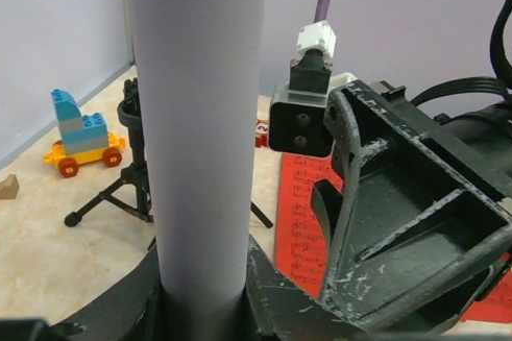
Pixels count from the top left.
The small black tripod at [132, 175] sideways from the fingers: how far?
Estimate: 85 millimeters left.
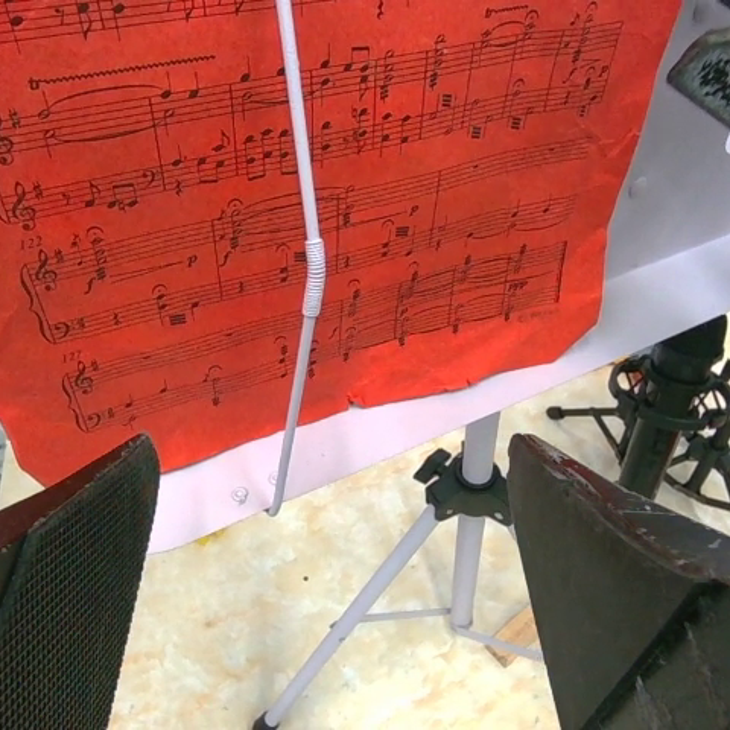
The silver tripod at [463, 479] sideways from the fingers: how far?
Estimate: 84 millimeters right.
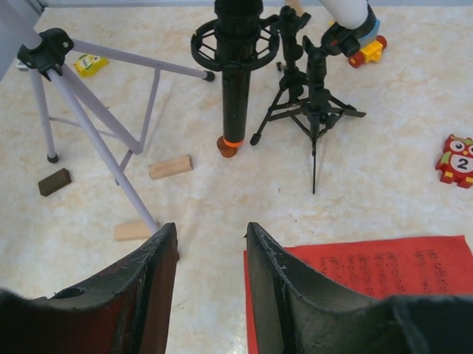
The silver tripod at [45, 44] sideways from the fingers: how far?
Estimate: 185 millimeters left.
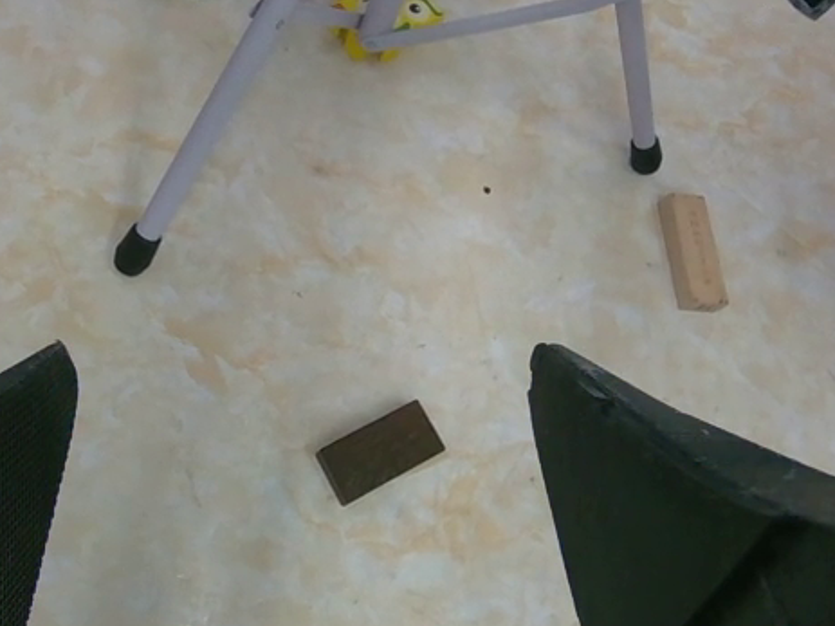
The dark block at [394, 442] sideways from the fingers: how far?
Estimate: 46 millimeters right.
